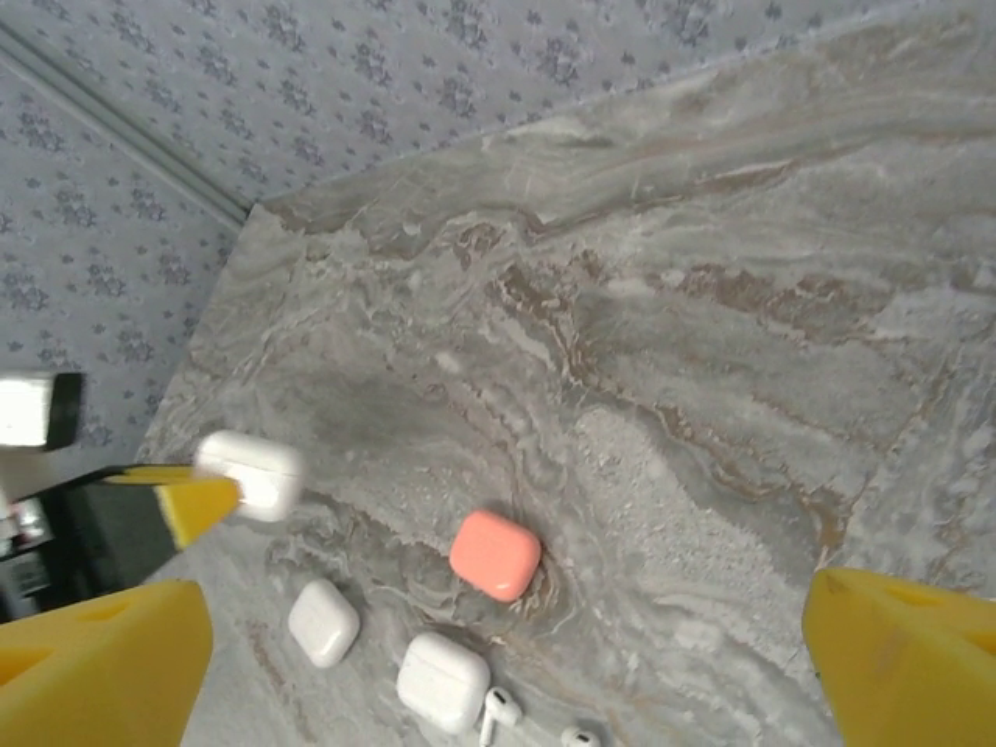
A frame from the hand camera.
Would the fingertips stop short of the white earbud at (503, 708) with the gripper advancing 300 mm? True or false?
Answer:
False.
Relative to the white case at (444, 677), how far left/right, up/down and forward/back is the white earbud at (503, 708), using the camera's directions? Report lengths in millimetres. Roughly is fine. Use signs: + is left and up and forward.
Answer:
(-34, -9, -17)
